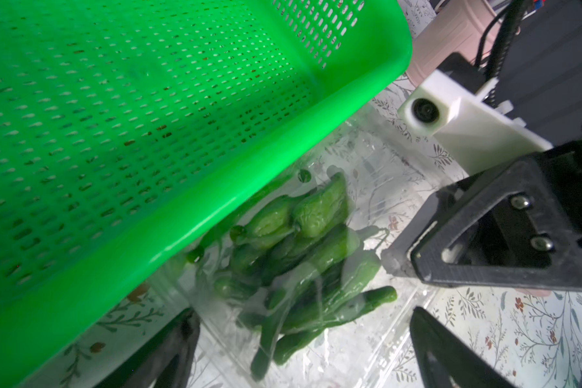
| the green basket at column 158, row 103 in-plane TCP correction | 0.115 m left; 0.070 m up. |
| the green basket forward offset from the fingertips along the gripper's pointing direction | 0.124 m. |
